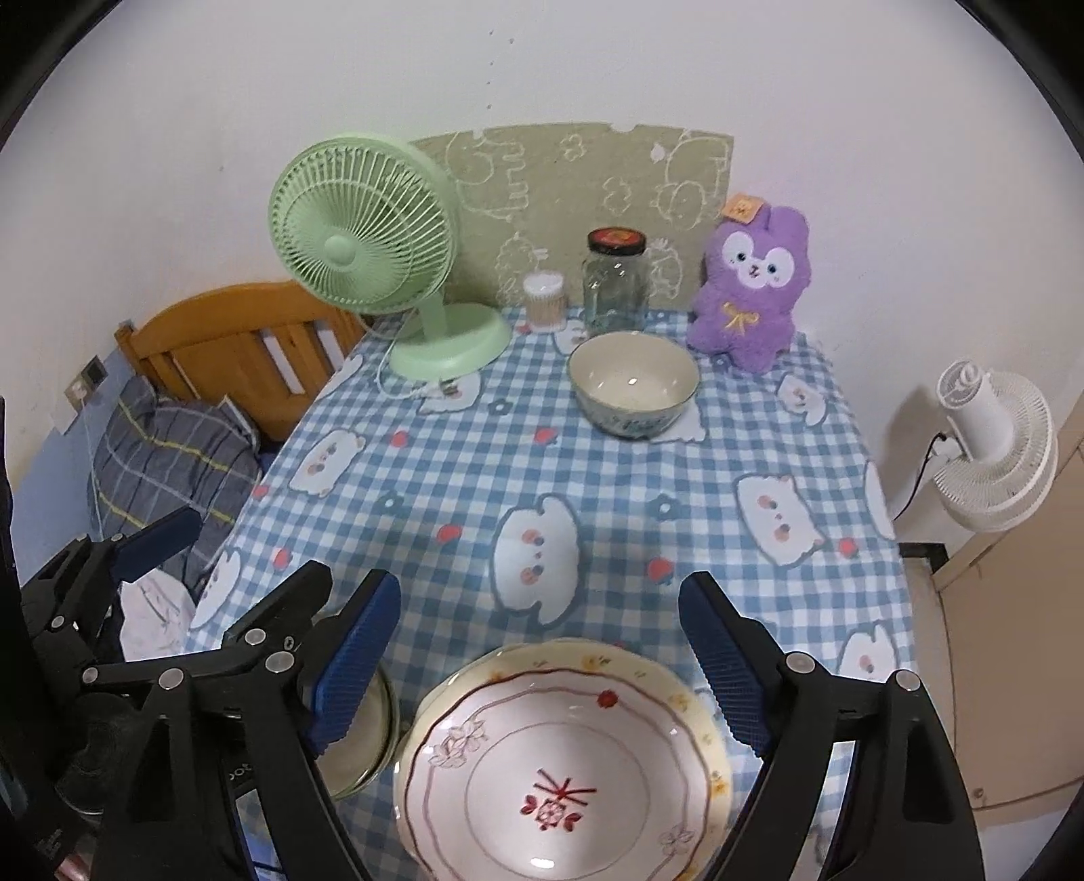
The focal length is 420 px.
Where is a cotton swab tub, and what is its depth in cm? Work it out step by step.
Pixel: (543, 298)
Edges: (524, 303), (565, 300)
Size in pixels = √((565 - 524)² + (303 - 300)²) = 41 px
Physical size ≈ 5.4 cm
Distance from the camera = focal length × physical size / size in pixels = 420 × 5.4 / 41 = 55.3 cm
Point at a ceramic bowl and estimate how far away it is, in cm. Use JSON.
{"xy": [633, 382], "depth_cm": 43.2}
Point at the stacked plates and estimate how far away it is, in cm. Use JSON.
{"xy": [561, 766], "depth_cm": 21.5}
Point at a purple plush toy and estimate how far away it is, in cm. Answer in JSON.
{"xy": [748, 285], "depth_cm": 41.3}
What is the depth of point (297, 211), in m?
0.29
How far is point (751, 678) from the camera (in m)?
0.07
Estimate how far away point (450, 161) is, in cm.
44.2
